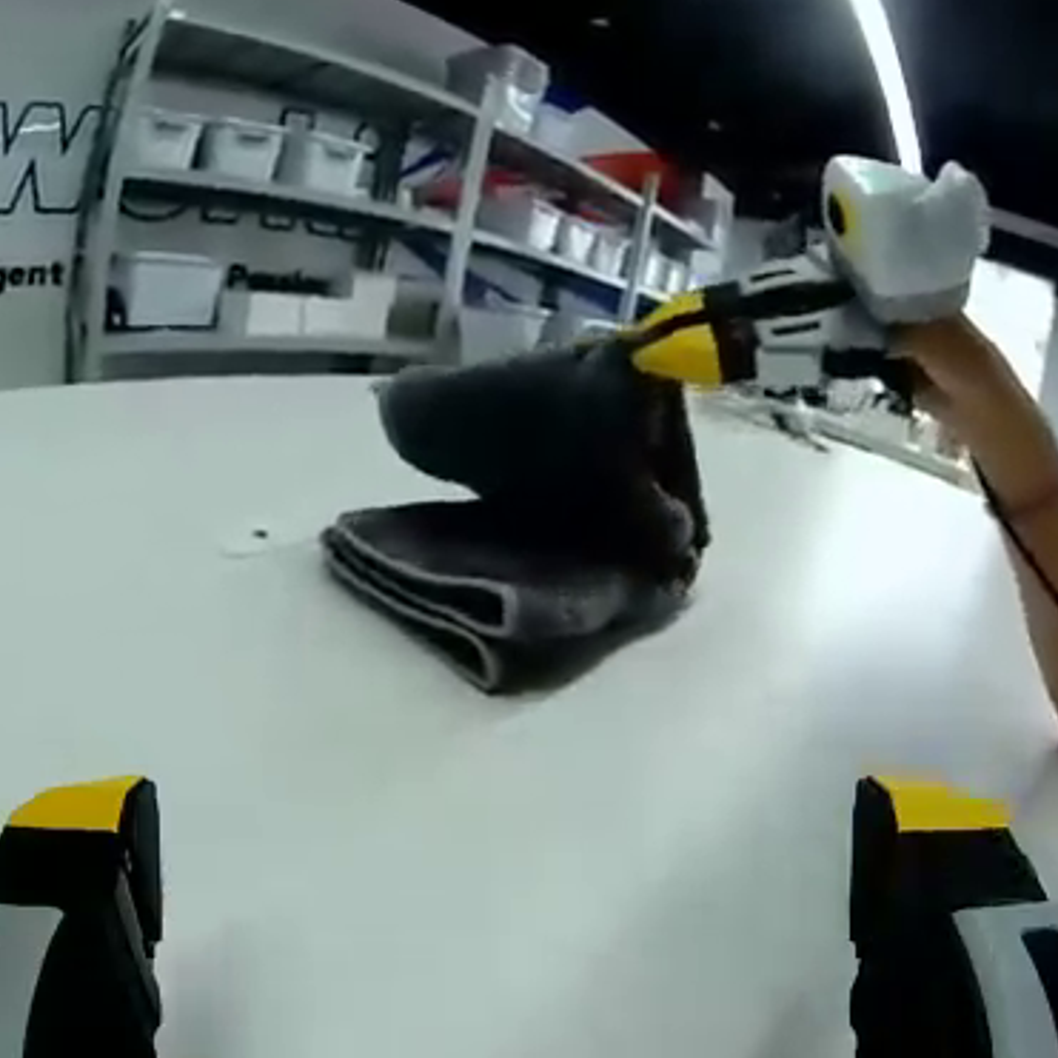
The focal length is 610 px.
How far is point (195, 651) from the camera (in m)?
0.242
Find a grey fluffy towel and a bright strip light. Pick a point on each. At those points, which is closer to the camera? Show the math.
Grey fluffy towel: at (577, 546), depth ≈ 33.9 cm
Bright strip light: at (894, 84), depth ≈ 186.8 cm
Comparison: 33.9 < 186.8
Closer to the camera: grey fluffy towel
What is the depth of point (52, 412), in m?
0.556
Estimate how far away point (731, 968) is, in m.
0.137
